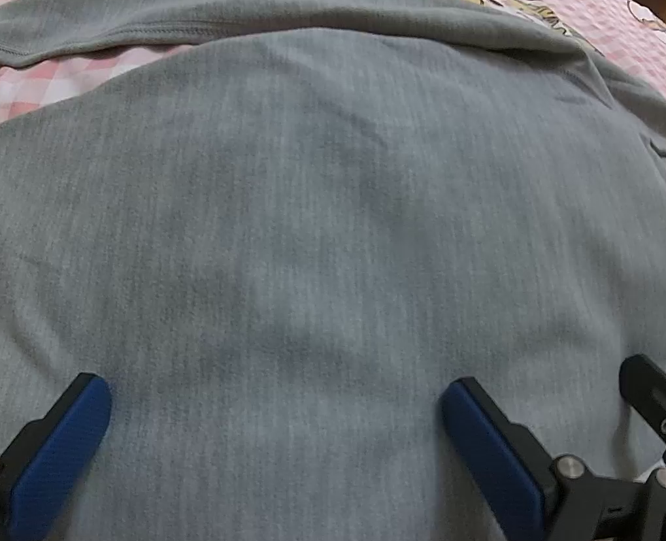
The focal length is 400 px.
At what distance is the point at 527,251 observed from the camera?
4.90 inches

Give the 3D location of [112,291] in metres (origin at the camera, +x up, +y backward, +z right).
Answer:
(-0.006, -0.103, -0.063)

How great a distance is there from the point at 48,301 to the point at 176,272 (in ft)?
0.141

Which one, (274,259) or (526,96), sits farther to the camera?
(526,96)

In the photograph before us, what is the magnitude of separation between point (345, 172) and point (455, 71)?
83 millimetres

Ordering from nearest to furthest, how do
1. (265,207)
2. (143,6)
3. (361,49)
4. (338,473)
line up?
(338,473) → (265,207) → (361,49) → (143,6)

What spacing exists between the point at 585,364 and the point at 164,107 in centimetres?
17.3

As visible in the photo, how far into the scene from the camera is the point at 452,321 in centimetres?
11.2

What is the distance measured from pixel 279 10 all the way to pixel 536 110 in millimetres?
123

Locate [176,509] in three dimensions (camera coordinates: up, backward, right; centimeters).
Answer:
(-6.0, -8.1, -3.7)

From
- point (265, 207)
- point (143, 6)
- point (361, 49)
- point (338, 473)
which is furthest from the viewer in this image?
point (143, 6)

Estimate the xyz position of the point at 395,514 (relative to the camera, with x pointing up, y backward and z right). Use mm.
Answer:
(-63, -90, 18)

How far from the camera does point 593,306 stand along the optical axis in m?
0.123

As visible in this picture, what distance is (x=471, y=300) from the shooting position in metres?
0.115

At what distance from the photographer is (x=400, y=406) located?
0.333 feet

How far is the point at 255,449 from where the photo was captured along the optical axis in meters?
0.091

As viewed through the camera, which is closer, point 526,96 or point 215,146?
point 215,146

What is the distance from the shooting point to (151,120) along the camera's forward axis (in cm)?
12.4

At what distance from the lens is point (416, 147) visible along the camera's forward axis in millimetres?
130

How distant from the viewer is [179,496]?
0.272 ft

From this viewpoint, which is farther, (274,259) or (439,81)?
(439,81)

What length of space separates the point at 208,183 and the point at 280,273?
0.038 metres
